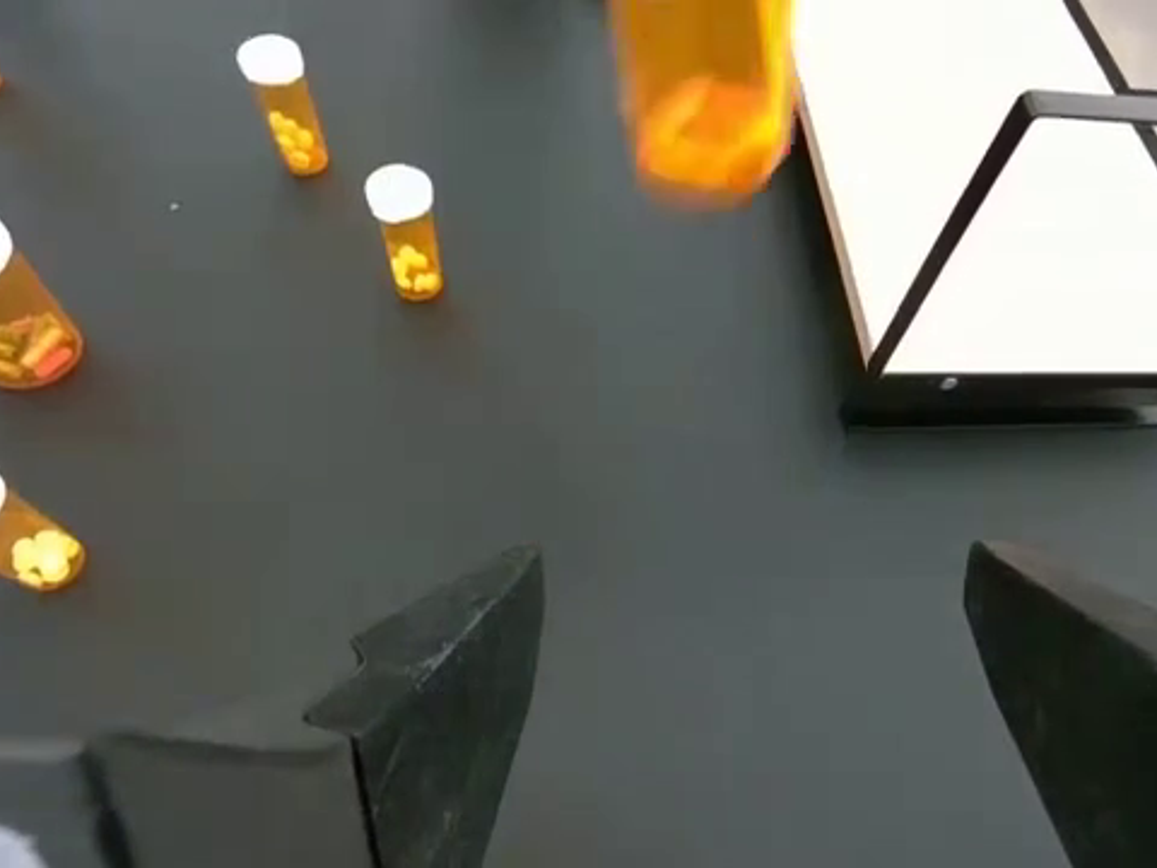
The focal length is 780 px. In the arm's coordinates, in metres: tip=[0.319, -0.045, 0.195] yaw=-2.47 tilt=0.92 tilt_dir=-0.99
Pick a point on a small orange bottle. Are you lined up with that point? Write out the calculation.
Small orange bottle: at (705, 49)
Going straight down, the gripper lands at: (640, 781)
Offset right in the image ≈ -0.007 m (measured in the arm's xy plane; from this camera angle, the point appears right of the landing spot)
Offset up in the image ≈ 0.107 m
Image right, in the arm's axes = (cos(yaw), sin(yaw)) = (cos(-2.47), sin(-2.47)) = (-0.783, -0.622)
Image up, in the arm's axes = (-sin(yaw), cos(yaw)) = (0.622, -0.783)
Move = offset right × image right + offset up × image up = -0.007 × (-0.783, -0.622) + 0.107 × (0.622, -0.783) = (0.072, -0.079) m
Target = tip + move = (0.319, -0.045) + (0.072, -0.079) = (0.391, -0.124) m
Distance to move = √(0.072² + (-0.079)²) = 0.107 m
Lined up (within 0.02 m)? 0.107 ≥ 0.02, so no
